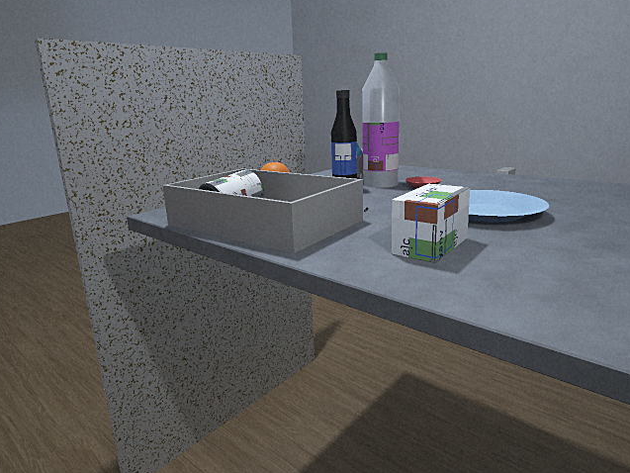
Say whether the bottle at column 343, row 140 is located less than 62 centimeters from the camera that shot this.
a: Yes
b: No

b

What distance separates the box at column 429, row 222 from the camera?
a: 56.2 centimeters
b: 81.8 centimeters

a

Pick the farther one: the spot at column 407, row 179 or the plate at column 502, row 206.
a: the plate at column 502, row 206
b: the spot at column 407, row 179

b

